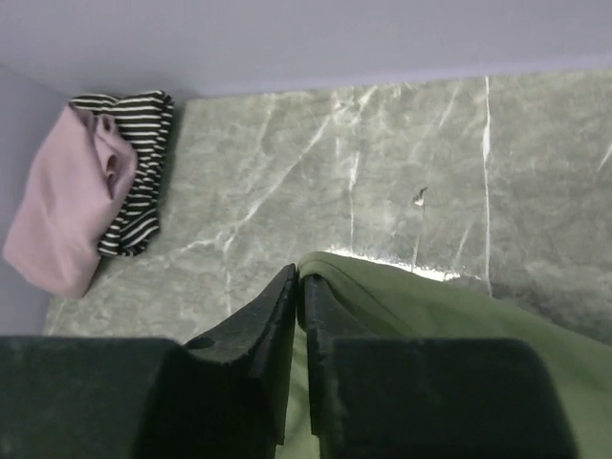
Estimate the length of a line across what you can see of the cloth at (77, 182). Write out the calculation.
Actual size ~ 22.7 cm
Opposite edges: (35, 284), (106, 115)
Size in the image = sqrt((106 - 35)**2 + (284 - 115)**2) = 183 px
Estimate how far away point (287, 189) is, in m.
0.339
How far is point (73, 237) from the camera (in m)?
0.418
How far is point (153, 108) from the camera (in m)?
0.412
